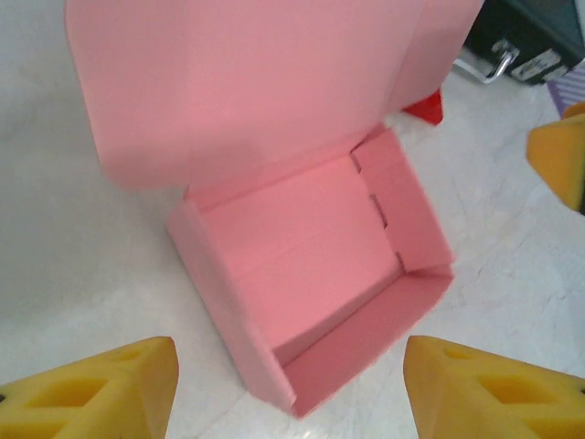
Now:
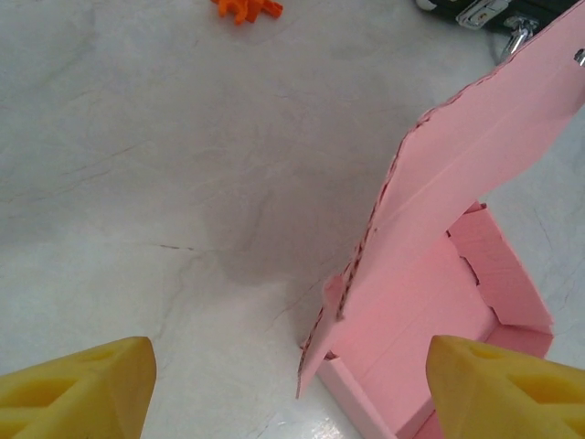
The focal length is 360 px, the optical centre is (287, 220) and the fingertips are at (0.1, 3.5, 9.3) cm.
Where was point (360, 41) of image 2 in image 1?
out of view
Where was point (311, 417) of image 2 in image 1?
[164, 309]
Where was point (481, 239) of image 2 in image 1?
[387, 167]
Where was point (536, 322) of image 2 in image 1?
[438, 262]
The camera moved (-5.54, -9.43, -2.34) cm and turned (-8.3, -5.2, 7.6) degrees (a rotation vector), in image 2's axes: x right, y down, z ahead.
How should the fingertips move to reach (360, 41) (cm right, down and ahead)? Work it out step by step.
Match in image 1: out of view, so can't triangulate
Estimated depth ≈ 27.5 cm
Right of the camera ≈ 5.7 cm
Down from the camera ≈ -13.8 cm
From the fingertips = (right, down, depth) − fingertips = (5.7, -13.8, 27.5) − (0.1, 3.5, 9.3) = (5.6, -17.3, 18.2) cm
Between the fingers? no
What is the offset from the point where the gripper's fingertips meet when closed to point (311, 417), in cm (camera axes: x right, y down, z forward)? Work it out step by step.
Match in image 1: (164, 309)
Lens distortion: small
With the camera's turn undone = (164, 309) rotated by (8.3, 5.2, -7.6) degrees = (211, 266)
Disparity in y = 266 − 417 = -151 px
Pixels from centre = 266 − 220 = 46 px
Depth = (focal length × move down − pixels from centre × move ahead) ÷ disparity = (360 × (-9.43) − 46 × (-2.34)) ÷ (-151) = (-3394.8 − (-107.64)) ÷ (-151) = -3287.16 ÷ (-151) = 21.8 cm
Right of the camera = (x − centre x) × depth ÷ focal length = (311 − 287) × 21.8 ÷ 360 = 1.5 cm
Down from the camera = (y − centre y) × depth ÷ focal length = (417 − 220) × 21.8 ÷ 360 = 11.9 cm
From the fingertips = (right, down, depth) − fingertips = (1.5, 11.9, 21.8) − (0.1, 3.5, 9.3) = (1.4, 8.4, 12.5) cm
Between the fingers? no
